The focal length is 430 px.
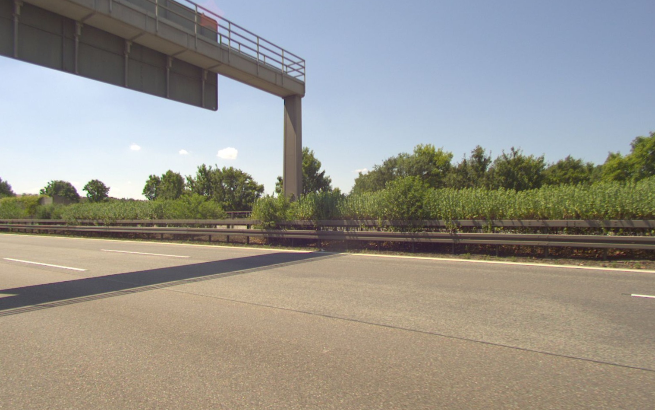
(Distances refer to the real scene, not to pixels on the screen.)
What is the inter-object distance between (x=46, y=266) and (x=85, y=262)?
4.23 ft

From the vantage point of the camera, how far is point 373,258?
13705mm

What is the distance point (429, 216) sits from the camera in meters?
14.5

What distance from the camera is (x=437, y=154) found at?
3988cm

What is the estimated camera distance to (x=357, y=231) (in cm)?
1706

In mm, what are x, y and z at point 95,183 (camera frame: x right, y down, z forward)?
(-42709, -3782, 76598)

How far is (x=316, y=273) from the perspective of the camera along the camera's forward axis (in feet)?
34.1

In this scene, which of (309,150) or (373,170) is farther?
(309,150)

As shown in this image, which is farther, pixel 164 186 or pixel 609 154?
pixel 164 186

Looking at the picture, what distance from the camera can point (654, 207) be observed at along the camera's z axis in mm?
11281

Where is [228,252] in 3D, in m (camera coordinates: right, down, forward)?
(-3.78, 1.78, 16.22)

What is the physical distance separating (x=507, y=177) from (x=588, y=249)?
72.4ft

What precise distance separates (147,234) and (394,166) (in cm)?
2264

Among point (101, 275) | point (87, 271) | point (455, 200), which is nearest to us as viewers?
point (101, 275)

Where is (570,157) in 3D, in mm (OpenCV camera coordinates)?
(17712, -3333, 32747)

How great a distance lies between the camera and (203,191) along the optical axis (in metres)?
54.0

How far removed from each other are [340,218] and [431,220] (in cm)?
364

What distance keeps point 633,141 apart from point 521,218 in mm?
22806

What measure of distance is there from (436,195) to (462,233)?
1.58 meters

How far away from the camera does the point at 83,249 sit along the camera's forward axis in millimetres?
19224

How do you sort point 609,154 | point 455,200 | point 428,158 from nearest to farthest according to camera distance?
1. point 455,200
2. point 609,154
3. point 428,158

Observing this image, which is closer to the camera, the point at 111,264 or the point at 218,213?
the point at 111,264

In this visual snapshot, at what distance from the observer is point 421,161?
3753 cm
